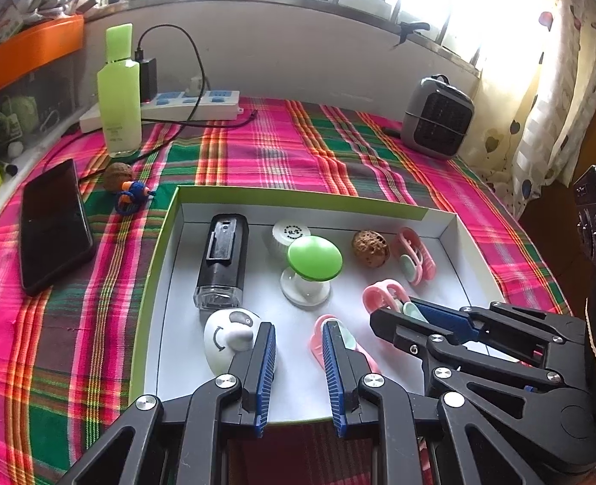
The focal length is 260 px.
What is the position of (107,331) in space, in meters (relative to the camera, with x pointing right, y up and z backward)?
(-0.117, -0.052, -0.124)

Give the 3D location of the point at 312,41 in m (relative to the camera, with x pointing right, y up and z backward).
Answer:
(0.030, 0.412, -0.425)

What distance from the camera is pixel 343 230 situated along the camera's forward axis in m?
0.218

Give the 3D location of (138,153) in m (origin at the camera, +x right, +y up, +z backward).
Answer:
(-0.184, 0.106, -0.254)

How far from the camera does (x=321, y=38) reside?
0.423 metres

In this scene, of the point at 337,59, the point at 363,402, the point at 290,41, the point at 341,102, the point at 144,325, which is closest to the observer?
the point at 363,402

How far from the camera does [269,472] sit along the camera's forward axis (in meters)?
0.095

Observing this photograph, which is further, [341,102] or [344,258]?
[341,102]

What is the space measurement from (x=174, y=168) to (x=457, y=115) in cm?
41.9

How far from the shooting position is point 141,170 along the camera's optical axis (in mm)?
232

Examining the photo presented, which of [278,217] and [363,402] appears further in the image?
[278,217]

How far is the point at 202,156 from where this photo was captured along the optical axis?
0.848ft

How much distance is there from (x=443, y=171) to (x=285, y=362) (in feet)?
1.288

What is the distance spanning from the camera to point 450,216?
0.219 meters

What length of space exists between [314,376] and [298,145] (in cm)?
26.7

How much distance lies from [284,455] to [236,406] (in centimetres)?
6.8

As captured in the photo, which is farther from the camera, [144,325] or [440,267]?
[440,267]

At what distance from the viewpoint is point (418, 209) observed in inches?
8.28

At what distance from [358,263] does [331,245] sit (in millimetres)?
46

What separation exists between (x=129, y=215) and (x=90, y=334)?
0.105m

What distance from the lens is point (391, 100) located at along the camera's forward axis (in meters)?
0.546

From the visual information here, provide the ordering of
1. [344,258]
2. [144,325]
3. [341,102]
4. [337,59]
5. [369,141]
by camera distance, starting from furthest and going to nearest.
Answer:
1. [341,102]
2. [337,59]
3. [369,141]
4. [344,258]
5. [144,325]

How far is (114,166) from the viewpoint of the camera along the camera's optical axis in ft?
0.619
